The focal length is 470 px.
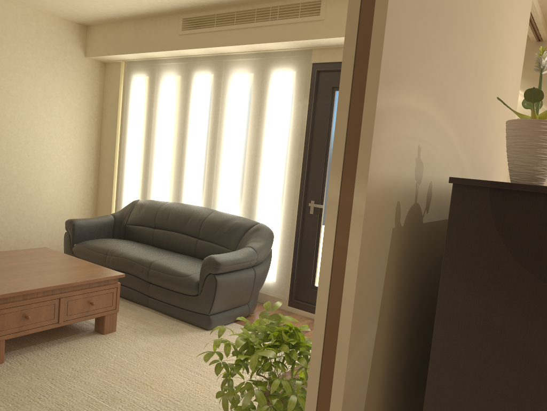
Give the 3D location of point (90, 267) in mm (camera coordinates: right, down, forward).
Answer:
(-1502, 511, 3888)

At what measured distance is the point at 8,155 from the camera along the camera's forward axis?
5597 millimetres

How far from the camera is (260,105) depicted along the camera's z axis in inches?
194

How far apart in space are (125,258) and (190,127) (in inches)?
69.0

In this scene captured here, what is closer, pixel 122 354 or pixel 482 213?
pixel 482 213

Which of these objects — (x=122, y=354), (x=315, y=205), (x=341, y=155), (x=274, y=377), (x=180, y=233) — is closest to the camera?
(x=341, y=155)

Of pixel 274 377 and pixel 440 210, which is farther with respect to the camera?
pixel 440 210

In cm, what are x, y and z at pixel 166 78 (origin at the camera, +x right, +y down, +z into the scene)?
(-130, -153, 574)

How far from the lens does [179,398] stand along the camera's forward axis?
2893 mm

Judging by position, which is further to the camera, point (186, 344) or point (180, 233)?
point (180, 233)

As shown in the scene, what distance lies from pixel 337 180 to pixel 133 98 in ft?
17.7

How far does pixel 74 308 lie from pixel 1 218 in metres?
2.83

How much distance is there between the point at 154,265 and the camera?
4414 mm

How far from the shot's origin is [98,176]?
660 centimetres

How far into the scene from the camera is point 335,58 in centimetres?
443

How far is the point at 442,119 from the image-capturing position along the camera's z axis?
164cm

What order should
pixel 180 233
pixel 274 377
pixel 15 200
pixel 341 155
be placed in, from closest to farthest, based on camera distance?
pixel 341 155 → pixel 274 377 → pixel 180 233 → pixel 15 200

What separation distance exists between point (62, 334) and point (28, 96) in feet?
10.9

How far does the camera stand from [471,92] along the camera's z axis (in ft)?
6.22

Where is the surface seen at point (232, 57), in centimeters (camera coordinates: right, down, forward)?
(-44, -160, 514)

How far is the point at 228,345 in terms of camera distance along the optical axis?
5.50 ft

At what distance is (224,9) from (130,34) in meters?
1.50

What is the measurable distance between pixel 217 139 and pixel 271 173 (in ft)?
2.75
